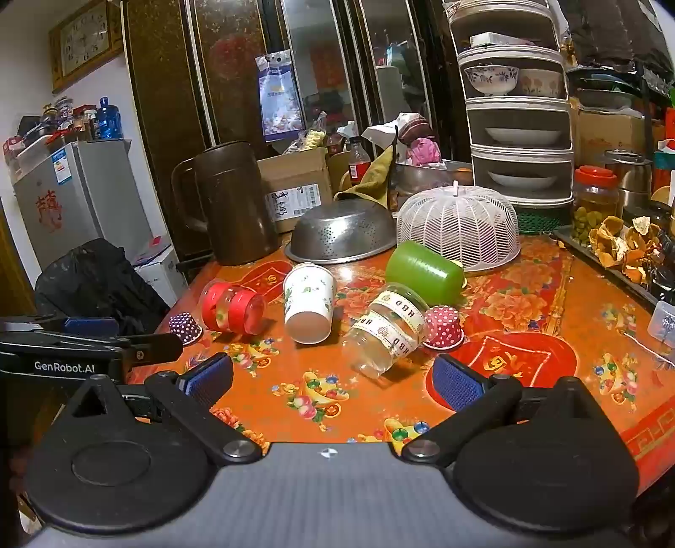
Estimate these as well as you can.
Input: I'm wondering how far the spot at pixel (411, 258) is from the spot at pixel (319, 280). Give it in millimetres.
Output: 118 mm.
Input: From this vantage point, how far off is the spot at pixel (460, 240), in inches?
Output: 17.2 in.
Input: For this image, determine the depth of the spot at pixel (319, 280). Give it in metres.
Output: 0.387 m.
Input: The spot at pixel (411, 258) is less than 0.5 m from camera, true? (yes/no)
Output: Yes.
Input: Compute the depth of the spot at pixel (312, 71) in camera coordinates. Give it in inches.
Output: 41.1 in.
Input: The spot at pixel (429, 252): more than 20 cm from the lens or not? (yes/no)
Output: Yes.
